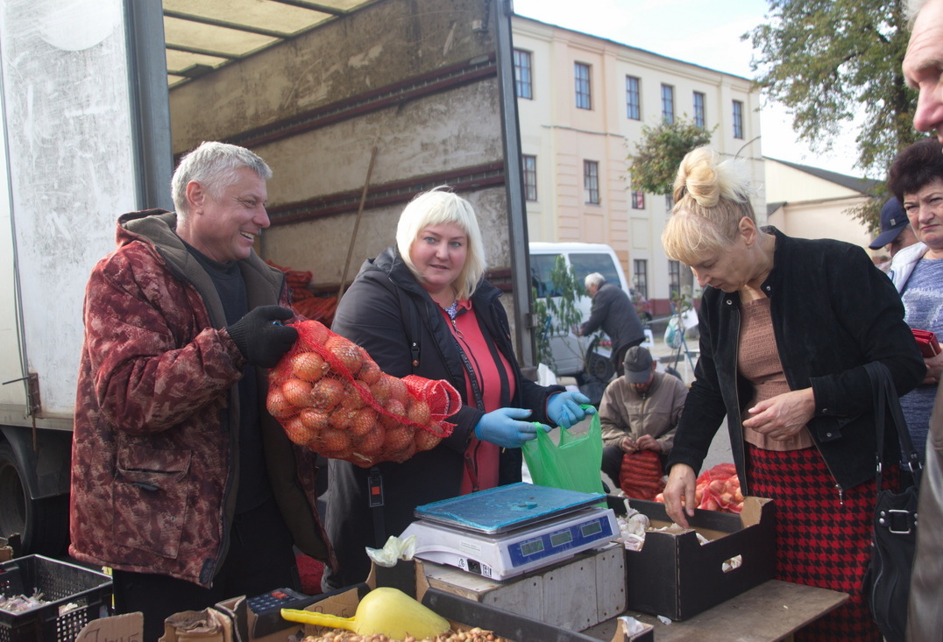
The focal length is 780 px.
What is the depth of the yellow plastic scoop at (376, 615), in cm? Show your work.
Edge pixels: (282, 609), (450, 631)
Physical size ≈ 35.7 cm
Size in the image = √((450 - 282)² + (631 - 609)²) = 169 px
Depth = focal length · physical size / size in the image = 780 · 35.7 / 169 = 164.8 cm
